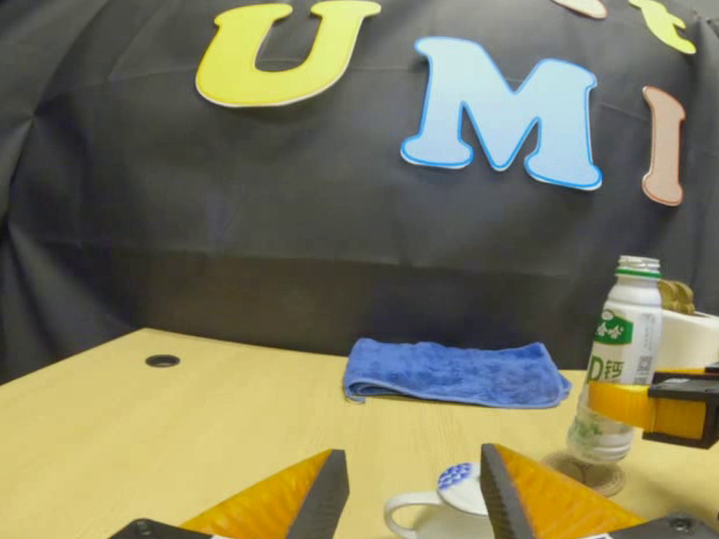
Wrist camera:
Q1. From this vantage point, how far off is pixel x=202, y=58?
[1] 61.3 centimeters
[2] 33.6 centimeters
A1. 1

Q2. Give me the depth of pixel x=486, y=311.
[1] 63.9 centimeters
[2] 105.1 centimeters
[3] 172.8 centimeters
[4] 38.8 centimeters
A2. 1

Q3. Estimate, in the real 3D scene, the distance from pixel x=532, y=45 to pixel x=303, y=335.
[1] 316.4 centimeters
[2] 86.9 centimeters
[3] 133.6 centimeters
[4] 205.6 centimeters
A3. 2

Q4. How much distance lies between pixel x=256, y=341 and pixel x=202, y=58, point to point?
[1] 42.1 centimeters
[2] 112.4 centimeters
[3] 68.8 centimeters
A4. 3

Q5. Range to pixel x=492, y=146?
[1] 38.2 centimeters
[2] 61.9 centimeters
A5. 2

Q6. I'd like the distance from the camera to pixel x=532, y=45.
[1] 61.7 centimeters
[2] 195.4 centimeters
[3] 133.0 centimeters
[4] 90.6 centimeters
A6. 1

